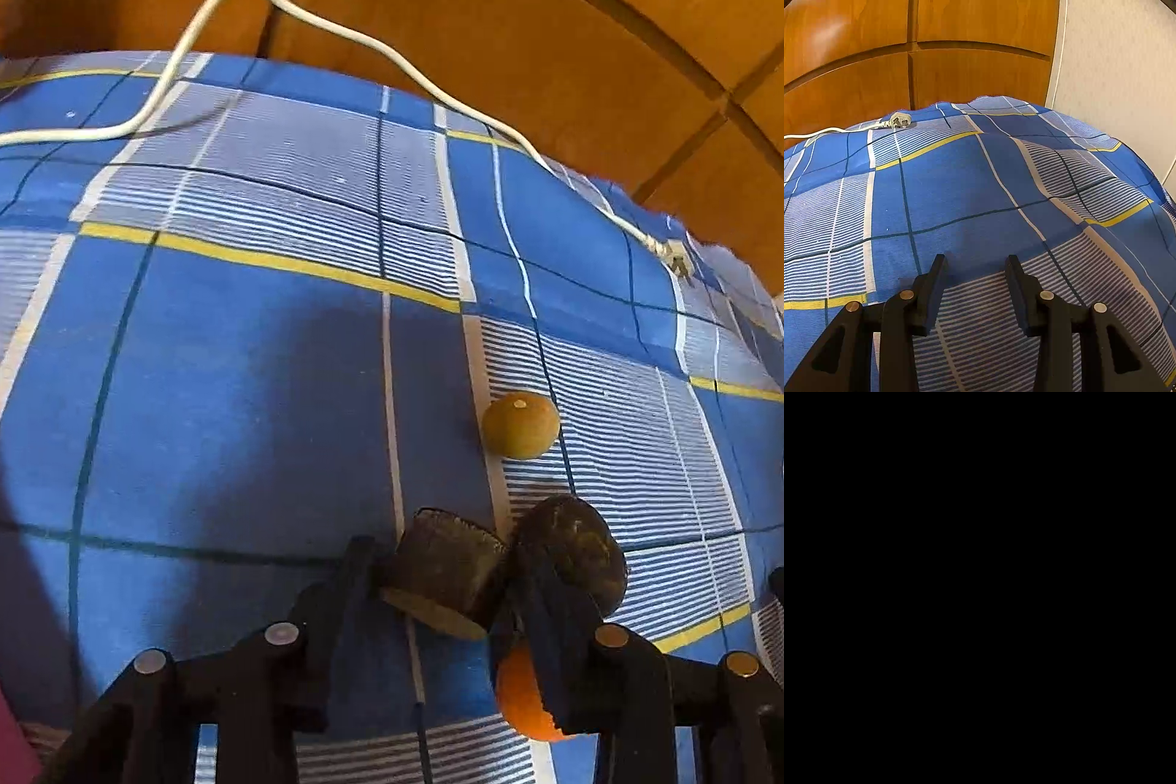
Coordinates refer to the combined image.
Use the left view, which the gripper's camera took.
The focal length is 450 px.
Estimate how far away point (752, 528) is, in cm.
23.9
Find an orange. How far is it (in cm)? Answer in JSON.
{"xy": [525, 696], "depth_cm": 10.5}
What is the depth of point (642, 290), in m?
0.27
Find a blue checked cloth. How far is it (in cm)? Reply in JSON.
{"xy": [229, 376], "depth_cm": 12.8}
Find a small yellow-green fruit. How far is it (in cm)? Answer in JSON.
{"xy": [520, 426], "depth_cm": 15.6}
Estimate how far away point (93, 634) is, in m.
0.08
